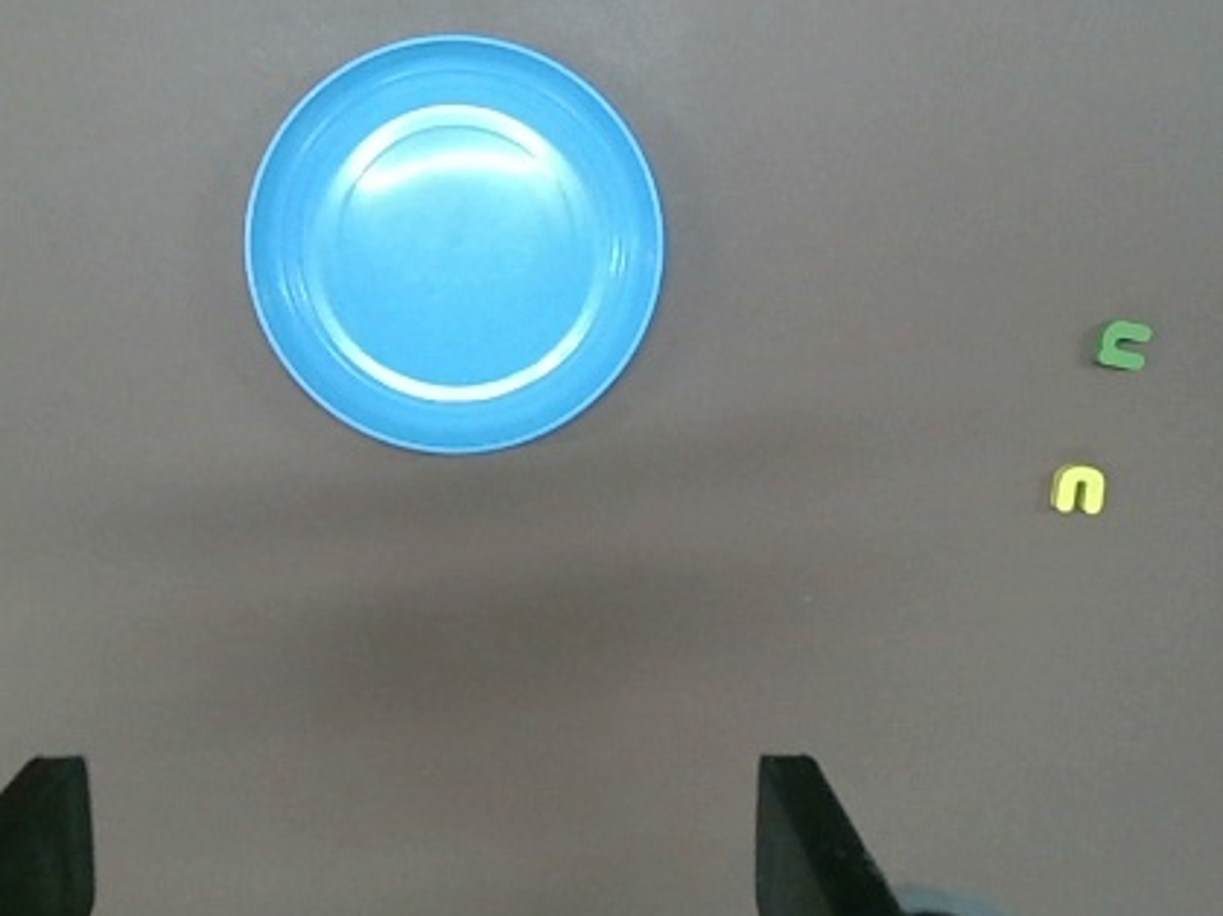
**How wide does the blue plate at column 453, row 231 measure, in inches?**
7.8 in

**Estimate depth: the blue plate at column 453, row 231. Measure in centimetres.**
55.0 cm

